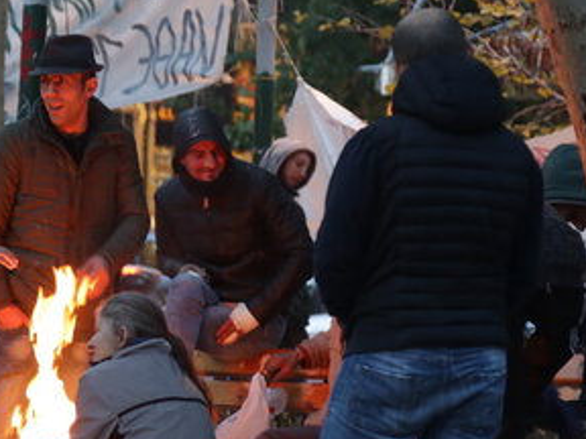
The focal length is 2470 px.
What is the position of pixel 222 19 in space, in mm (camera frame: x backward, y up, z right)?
(-14761, 1195, -419)

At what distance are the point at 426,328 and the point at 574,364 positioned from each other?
6.96 metres

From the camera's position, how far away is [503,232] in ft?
23.6

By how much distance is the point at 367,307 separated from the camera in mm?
7169

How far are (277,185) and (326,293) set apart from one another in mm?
4241

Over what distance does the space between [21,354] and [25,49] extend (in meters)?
3.32

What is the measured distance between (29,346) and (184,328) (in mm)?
860

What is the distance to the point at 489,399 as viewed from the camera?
23.6 ft

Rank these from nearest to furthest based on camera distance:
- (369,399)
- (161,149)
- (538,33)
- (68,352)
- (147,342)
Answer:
(369,399) → (147,342) → (68,352) → (538,33) → (161,149)

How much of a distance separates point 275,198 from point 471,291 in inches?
169

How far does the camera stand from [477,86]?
7.15 metres

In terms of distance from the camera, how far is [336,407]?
23.6 feet

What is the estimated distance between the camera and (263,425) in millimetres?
10334

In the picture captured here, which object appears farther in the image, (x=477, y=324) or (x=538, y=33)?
(x=538, y=33)

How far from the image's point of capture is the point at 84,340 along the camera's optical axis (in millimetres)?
10561

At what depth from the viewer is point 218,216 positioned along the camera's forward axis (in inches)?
446

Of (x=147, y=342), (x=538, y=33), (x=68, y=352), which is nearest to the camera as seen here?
(x=147, y=342)

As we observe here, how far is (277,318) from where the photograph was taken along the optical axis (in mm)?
11394

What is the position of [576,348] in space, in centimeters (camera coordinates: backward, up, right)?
(-1249, -65, 142)

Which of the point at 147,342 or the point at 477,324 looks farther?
the point at 147,342

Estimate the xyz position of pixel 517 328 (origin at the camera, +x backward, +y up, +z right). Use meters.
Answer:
(-9.14, -0.40, 0.82)

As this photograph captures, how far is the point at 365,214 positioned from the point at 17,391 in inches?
149

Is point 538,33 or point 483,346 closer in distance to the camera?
point 483,346
